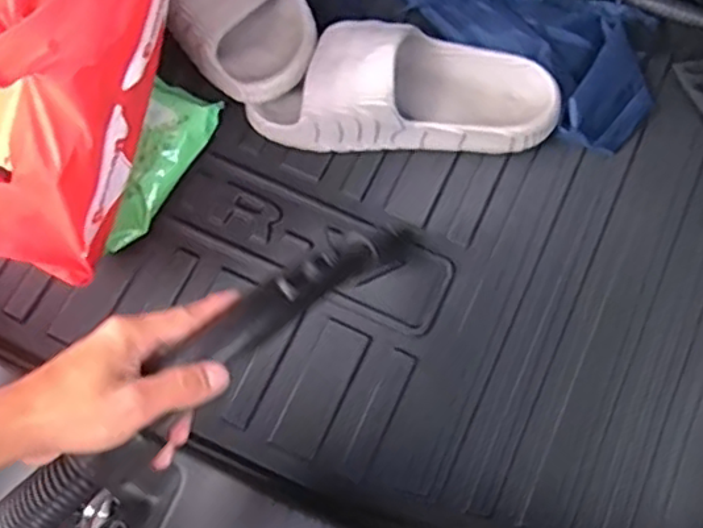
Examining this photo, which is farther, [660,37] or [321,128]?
[660,37]

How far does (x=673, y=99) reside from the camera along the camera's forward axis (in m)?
0.762

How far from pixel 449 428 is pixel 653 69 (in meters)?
0.432

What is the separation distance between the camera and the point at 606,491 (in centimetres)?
63.3

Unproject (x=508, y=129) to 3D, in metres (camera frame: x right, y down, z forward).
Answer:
(0.145, -0.124, 0.697)

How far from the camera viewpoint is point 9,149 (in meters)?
0.526

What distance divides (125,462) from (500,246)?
0.409 m

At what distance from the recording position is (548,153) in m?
0.740

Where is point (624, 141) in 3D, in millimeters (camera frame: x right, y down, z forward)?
(270, -121, 746)

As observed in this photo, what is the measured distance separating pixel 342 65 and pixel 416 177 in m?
0.131

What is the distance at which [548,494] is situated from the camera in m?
0.635

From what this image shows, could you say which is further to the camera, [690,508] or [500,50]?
[500,50]

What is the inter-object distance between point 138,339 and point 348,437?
26.6 cm

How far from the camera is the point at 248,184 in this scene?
0.725 metres

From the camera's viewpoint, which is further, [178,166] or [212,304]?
[178,166]

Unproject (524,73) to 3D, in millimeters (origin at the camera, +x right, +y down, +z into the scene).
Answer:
(163, -179, 712)

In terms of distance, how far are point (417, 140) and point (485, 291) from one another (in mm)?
156

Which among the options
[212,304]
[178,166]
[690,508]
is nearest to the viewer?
[212,304]

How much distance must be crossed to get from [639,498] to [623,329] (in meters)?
0.150

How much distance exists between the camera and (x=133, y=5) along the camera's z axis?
53.5 centimetres

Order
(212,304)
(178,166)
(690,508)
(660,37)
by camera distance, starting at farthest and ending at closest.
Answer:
(660,37)
(178,166)
(690,508)
(212,304)

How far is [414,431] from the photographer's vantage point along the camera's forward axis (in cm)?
65.1

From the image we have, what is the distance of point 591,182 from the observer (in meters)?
0.732
